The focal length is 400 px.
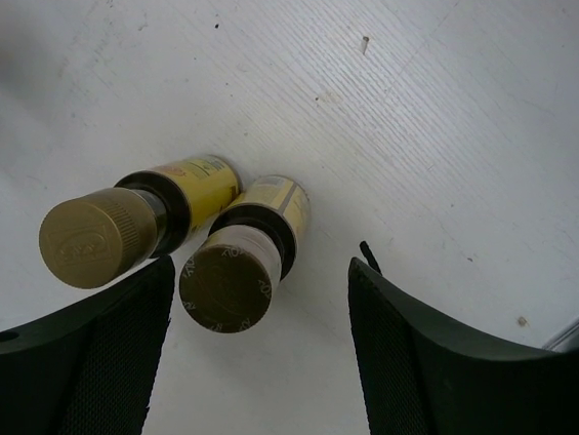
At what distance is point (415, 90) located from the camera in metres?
0.247

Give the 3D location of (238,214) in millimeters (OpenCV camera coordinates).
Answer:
(-20, -1, 156)

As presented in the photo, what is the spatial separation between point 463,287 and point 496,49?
0.487 ft

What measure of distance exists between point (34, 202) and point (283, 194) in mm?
194

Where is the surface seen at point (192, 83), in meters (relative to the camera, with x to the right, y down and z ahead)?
(-0.062, -0.086, 0.255)

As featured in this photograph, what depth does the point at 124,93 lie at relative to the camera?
0.259m

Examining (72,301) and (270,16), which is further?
(72,301)

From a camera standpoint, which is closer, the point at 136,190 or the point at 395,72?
the point at 136,190

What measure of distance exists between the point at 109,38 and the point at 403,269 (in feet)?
0.798

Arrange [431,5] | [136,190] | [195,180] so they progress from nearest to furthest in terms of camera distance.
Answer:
[136,190] < [195,180] < [431,5]

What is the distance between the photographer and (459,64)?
243mm

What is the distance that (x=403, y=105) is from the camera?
249mm

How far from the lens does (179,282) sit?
0.118 m

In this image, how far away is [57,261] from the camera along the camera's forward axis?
0.392ft

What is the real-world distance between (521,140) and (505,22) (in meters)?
0.069

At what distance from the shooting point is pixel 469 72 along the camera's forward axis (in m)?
0.243

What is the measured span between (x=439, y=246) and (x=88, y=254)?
0.704ft

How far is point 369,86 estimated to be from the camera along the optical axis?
9.77 inches

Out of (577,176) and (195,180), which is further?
(577,176)

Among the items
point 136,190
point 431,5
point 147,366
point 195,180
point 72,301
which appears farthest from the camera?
point 72,301

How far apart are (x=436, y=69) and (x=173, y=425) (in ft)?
1.020

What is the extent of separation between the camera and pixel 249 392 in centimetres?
29.3

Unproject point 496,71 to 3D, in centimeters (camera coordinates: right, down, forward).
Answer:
(12.3, -8.7, 24.2)
